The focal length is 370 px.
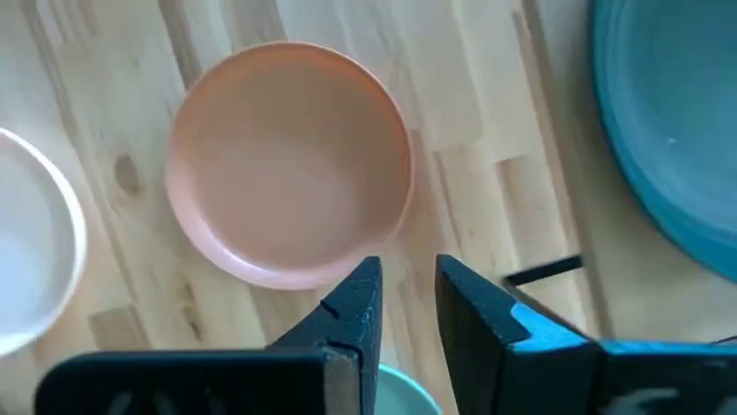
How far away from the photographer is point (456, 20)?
298mm

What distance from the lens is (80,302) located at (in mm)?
301

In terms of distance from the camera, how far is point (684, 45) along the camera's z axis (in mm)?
159

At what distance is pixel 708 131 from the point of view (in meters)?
0.163

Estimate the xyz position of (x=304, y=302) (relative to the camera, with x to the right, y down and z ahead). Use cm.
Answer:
(-5.9, 7.8, 31.1)

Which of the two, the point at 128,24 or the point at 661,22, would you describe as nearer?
the point at 661,22

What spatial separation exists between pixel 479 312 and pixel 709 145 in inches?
6.45

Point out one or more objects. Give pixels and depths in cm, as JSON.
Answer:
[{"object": "peach-pink plate", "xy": [288, 161], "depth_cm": 30.1}]

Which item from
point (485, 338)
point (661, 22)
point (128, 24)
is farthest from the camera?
point (128, 24)

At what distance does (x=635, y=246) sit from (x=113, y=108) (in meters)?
0.359

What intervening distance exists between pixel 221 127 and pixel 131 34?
0.322ft

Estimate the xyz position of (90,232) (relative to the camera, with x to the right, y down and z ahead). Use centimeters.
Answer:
(-23.0, 1.9, 29.7)

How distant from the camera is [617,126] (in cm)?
15.8

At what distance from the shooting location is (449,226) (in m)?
0.311

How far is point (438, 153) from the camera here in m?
0.306

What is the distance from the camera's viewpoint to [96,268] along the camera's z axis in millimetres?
300

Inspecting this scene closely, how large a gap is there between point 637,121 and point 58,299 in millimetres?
405

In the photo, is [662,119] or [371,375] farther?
[662,119]
